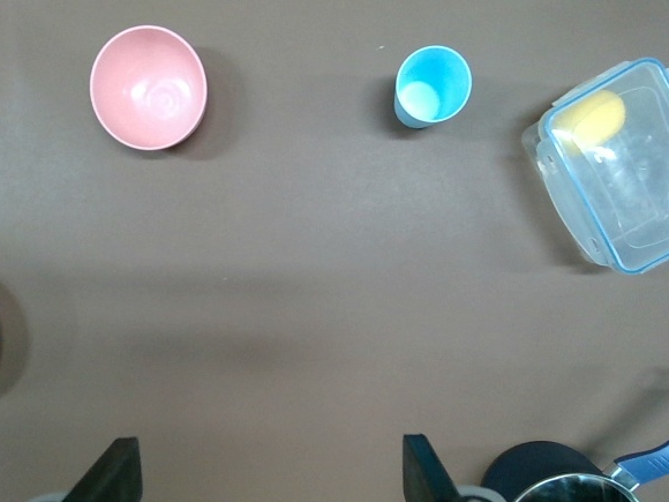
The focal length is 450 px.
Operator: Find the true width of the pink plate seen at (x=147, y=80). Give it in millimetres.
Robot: That'd be about 133 millimetres.
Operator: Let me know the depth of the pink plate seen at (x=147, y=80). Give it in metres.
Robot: 0.539 metres, roughly.
